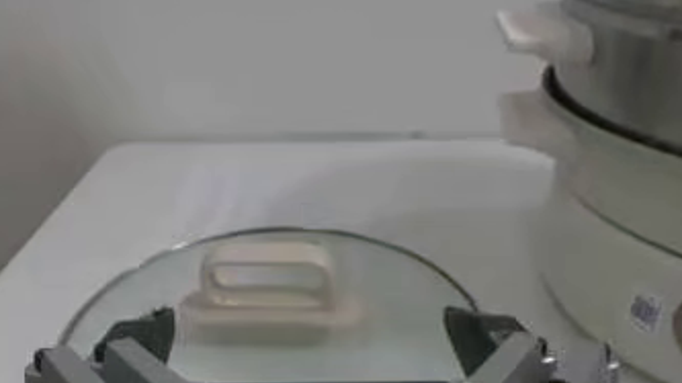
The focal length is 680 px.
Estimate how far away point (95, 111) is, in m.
0.80
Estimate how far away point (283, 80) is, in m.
0.76
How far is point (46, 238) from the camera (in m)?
0.60
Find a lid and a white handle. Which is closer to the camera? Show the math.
Lid: at (304, 306), depth ≈ 42.9 cm
White handle: at (541, 33), depth ≈ 38.5 cm
Comparison: 38.5 < 42.9
Answer: white handle
